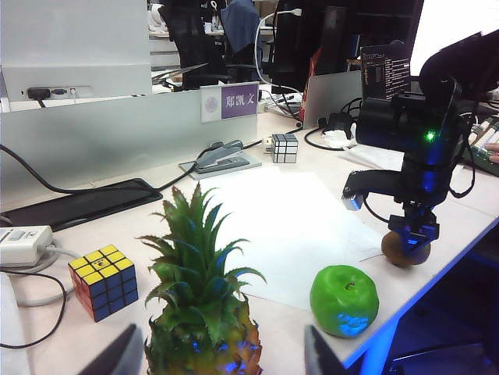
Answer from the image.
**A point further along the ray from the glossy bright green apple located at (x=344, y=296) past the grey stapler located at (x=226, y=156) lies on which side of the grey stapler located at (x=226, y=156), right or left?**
Left.

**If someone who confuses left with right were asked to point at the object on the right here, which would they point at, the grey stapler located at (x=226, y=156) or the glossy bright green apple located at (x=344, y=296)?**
The grey stapler.

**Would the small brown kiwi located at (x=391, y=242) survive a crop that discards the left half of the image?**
Yes.

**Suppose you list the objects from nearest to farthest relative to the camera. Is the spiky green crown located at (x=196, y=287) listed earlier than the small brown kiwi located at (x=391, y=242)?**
Yes.

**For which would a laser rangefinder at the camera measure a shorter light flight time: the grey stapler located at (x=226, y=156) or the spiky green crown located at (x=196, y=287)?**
The spiky green crown.

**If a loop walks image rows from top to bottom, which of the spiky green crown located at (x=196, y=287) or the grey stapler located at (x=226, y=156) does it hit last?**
The spiky green crown.

